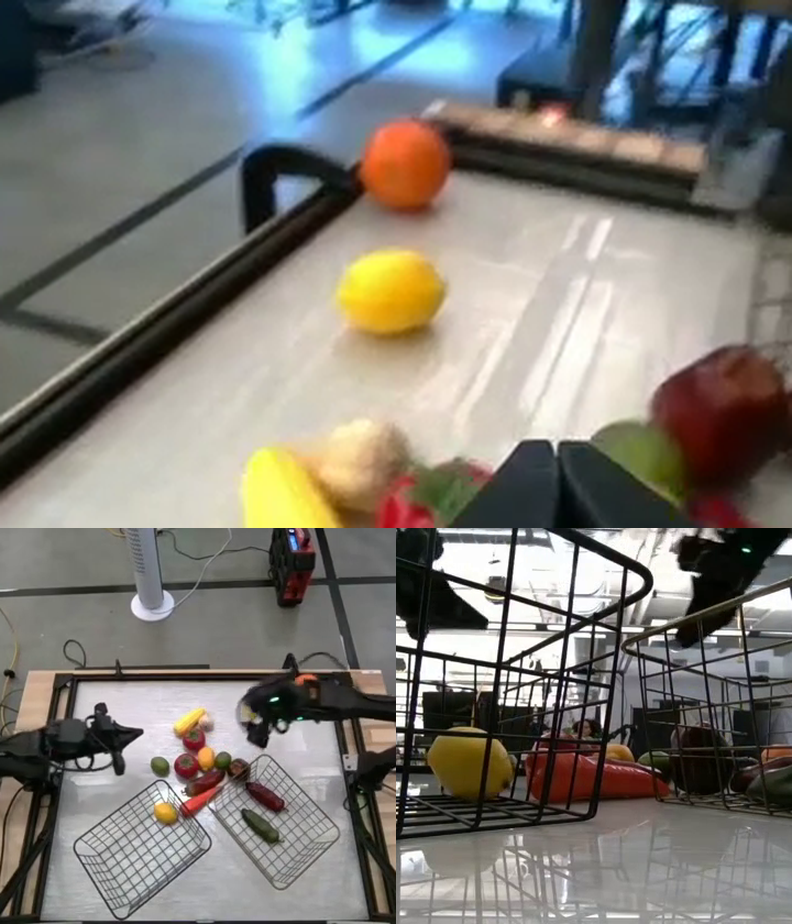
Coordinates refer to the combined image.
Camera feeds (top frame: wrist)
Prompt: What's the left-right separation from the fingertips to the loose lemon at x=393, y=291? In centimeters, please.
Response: 6.7 cm to the left

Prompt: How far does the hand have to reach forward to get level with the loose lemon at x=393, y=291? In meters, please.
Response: 0.386 m

